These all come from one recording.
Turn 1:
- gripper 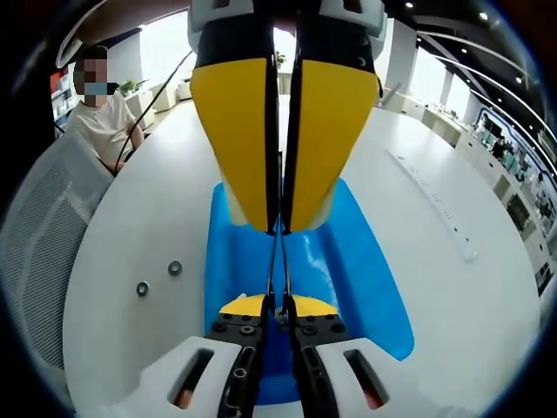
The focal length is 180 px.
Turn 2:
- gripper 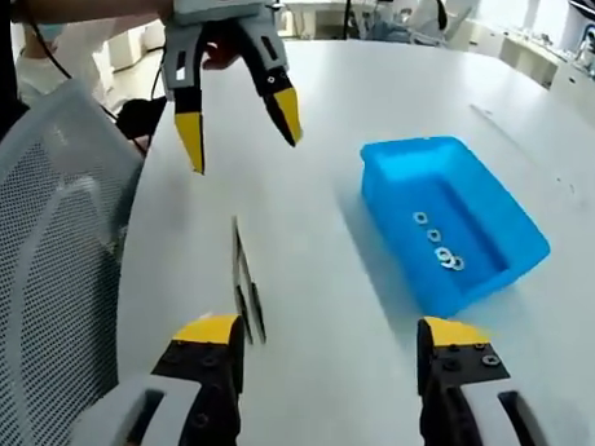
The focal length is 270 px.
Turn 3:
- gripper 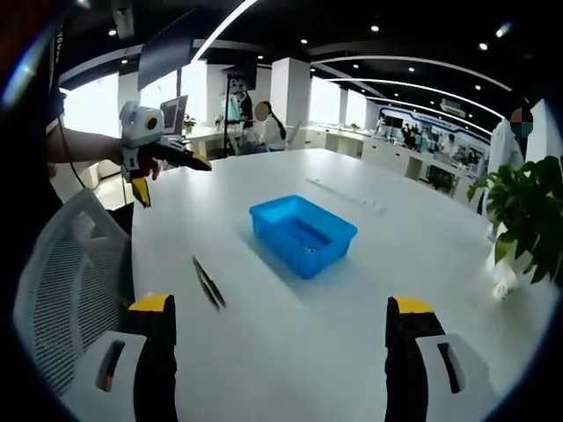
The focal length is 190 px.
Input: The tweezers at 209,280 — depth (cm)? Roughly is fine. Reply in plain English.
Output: Roughly 25 cm.
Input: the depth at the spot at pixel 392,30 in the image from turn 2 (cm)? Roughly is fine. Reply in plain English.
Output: 174 cm from the camera.
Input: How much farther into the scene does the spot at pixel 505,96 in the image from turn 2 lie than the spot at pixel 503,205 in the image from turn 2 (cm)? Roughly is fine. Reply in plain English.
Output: Roughly 28 cm.
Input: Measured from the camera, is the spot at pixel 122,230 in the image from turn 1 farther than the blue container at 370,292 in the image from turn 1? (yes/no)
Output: Yes
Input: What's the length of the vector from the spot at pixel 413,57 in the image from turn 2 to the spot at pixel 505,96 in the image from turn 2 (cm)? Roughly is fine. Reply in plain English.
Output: Roughly 28 cm in a straight line.
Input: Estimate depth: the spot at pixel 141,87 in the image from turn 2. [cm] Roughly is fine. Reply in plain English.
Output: Around 234 cm.
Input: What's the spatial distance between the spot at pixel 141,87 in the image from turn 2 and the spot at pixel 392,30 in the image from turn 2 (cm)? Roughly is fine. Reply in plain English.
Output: Straight line: 256 cm.
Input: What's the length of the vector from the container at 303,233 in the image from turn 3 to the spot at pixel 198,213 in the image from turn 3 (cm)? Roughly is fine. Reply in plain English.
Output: About 25 cm.
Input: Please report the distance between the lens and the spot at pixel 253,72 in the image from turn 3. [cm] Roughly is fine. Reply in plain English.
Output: Looks like 142 cm.
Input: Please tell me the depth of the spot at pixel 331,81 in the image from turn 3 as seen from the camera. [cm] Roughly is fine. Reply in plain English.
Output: It's about 414 cm away.
